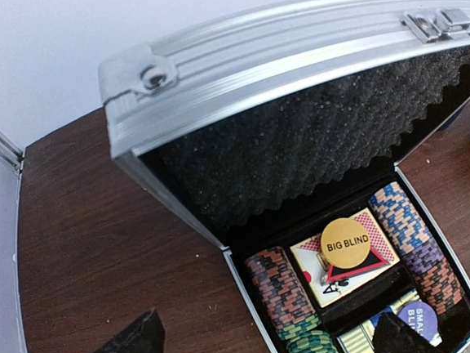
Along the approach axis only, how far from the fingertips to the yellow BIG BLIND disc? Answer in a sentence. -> In the pointing direction, the distance still to close between the jaws and the yellow BIG BLIND disc is 13.7 cm.
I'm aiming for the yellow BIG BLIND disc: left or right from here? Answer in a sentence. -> From the hand's current position, the yellow BIG BLIND disc is to the right.
